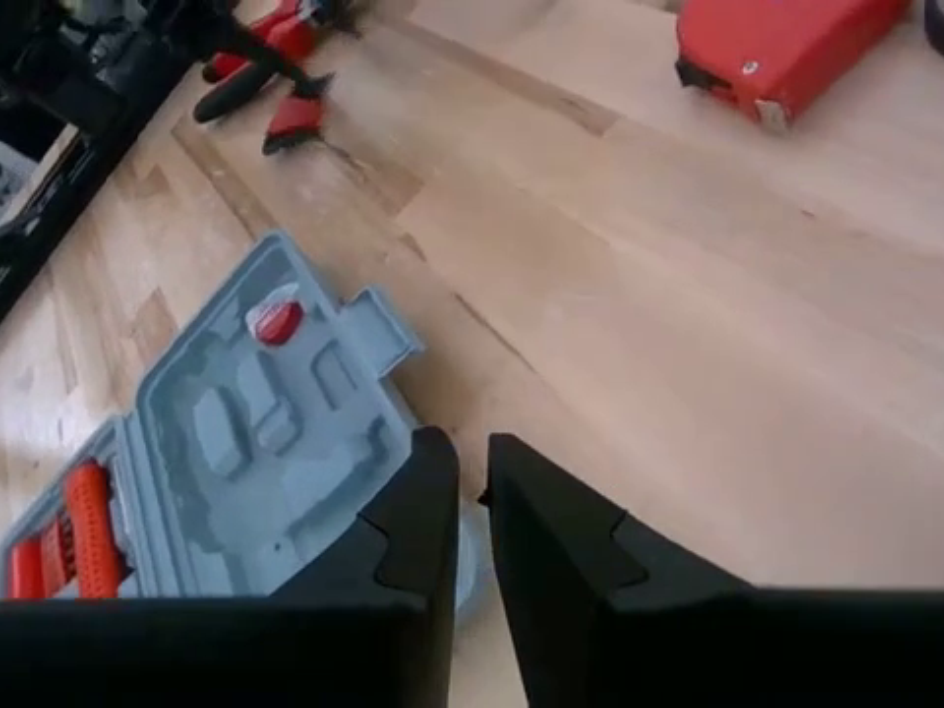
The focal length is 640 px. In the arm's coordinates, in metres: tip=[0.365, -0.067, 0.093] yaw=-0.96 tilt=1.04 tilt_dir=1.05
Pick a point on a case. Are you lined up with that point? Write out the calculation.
Case: pixel (235, 443)
Spot straight below the gripper: (656, 569)
Gap right in the image ≈ -0.168 m
Gap up in the image ≈ 0.071 m
Image right, in the arm's axes = (cos(yaw), sin(yaw)) = (cos(-0.96), sin(-0.96)) = (0.574, -0.819)
Image up, in the arm's axes = (-sin(yaw), cos(yaw)) = (0.819, 0.574)
Move = gap right · image right + gap up · image up = -0.168 · (0.574, -0.819) + 0.071 · (0.819, 0.574) = (-0.038, 0.178) m
Target = tip + move = (0.365, -0.067) + (-0.038, 0.178) = (0.327, 0.111) m
Distance to move = √((-0.038)² + 0.178²) = 0.182 m
Lined up (within 0.02 m)? 0.182 ≥ 0.02, so no
